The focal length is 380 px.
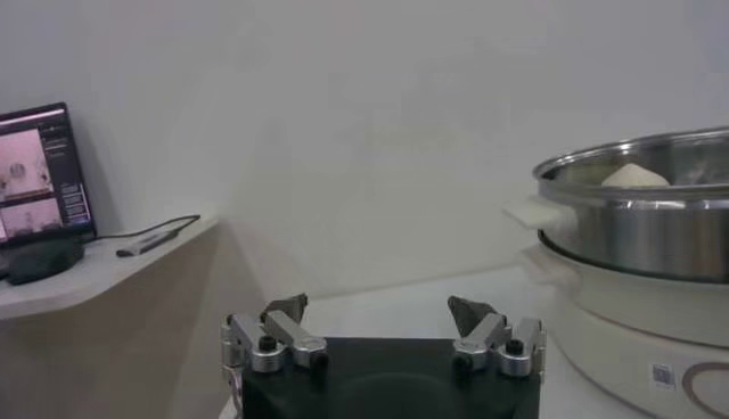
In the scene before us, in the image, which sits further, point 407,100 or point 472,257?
point 472,257

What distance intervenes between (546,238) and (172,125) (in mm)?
651

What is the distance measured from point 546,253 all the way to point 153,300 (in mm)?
746

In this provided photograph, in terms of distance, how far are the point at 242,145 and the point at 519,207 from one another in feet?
1.65

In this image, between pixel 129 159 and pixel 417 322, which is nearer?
pixel 417 322

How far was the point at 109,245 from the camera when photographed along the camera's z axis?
0.61 m

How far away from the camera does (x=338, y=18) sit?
632mm

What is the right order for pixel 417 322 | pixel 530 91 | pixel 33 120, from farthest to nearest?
pixel 33 120 > pixel 530 91 > pixel 417 322

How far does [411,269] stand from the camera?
71.5 cm

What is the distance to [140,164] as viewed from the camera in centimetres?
71.1

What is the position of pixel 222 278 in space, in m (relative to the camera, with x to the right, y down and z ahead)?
(-0.288, 0.135, 0.750)

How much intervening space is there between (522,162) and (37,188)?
89.5 centimetres

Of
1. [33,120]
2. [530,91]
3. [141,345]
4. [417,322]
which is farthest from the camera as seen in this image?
[141,345]

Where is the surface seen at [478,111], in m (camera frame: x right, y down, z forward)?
(0.195, -0.173, 0.647)

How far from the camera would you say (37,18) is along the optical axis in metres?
0.67

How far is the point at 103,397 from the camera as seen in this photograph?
2.743 ft

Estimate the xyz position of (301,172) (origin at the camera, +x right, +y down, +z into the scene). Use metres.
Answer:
(-0.120, -0.071, 0.691)

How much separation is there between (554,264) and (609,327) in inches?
2.93

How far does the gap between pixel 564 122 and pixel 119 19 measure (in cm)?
80.0

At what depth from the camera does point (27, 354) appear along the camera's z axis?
824 mm

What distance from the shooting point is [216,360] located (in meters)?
0.80

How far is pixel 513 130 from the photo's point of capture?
2.126 ft

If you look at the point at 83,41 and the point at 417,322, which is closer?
the point at 417,322
